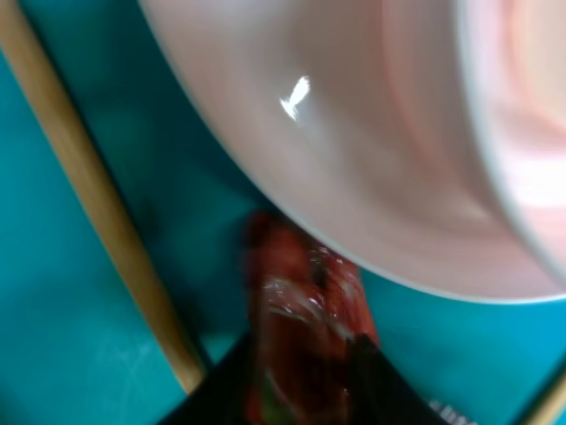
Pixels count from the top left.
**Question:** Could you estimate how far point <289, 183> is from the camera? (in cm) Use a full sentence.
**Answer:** Point <289, 183> lies at roughly 8.6 centimeters from the camera.

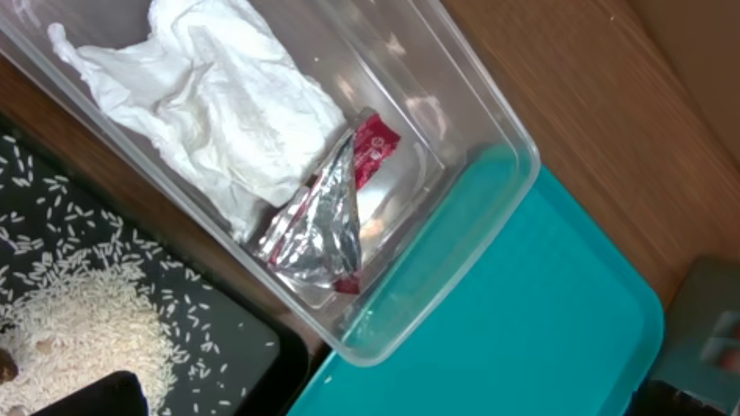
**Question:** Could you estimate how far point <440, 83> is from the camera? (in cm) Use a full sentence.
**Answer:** Point <440, 83> lies at roughly 37.0 centimeters from the camera.

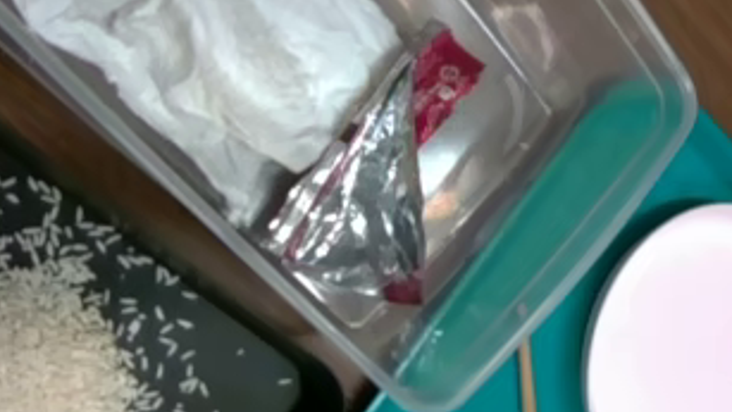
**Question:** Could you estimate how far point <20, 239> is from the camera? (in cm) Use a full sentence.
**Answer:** Point <20, 239> lies at roughly 33.7 centimeters from the camera.

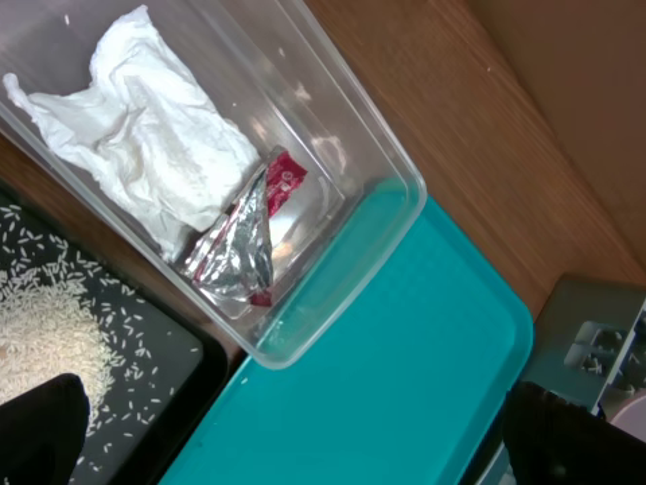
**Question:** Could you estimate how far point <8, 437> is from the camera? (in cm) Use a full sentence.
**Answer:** Point <8, 437> lies at roughly 6.7 centimeters from the camera.

